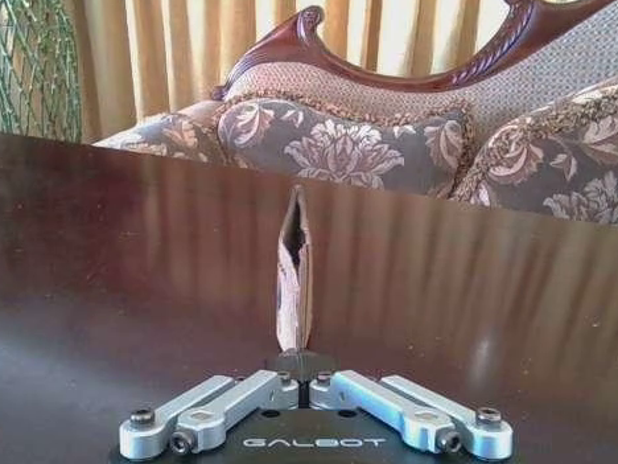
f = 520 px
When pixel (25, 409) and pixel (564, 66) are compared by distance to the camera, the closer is pixel (25, 409).
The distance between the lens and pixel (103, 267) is 32.8 cm.
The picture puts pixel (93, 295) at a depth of 30.0 cm.
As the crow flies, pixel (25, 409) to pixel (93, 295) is 9.1 cm.
